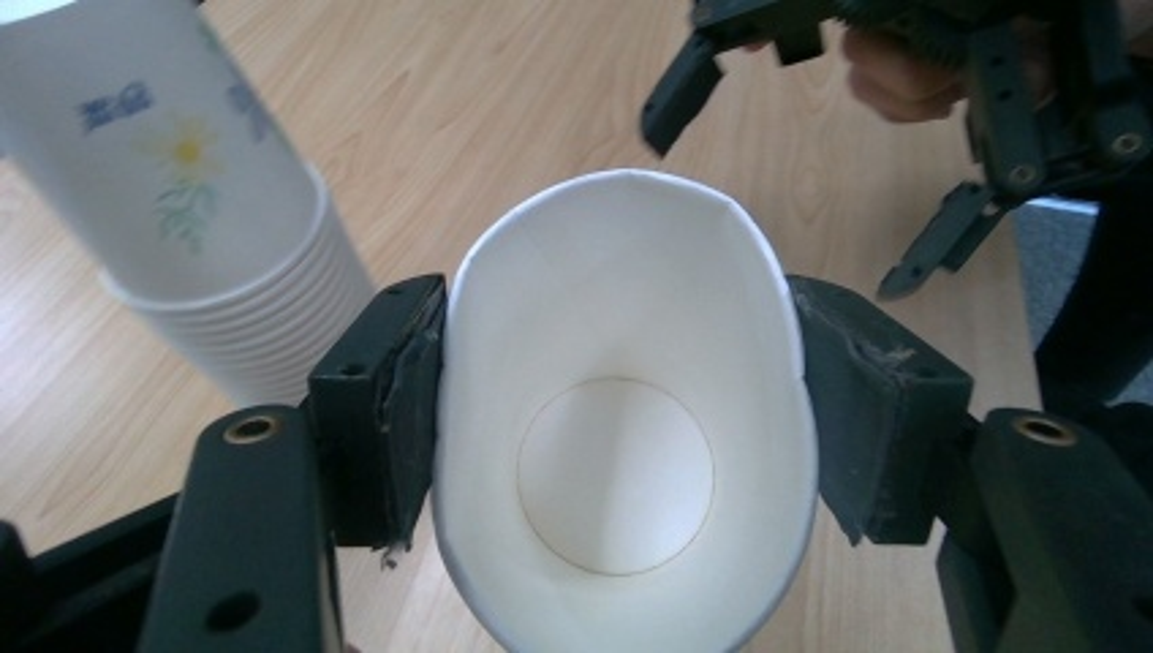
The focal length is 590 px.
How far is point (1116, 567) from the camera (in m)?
0.047
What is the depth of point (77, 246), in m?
0.330
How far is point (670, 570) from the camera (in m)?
0.105
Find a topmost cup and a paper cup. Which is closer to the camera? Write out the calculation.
Topmost cup: pixel (145, 142), depth ~ 14.1 cm
Paper cup: pixel (626, 482), depth ~ 11.6 cm
Comparison: 11.6 < 14.1
Closer: paper cup
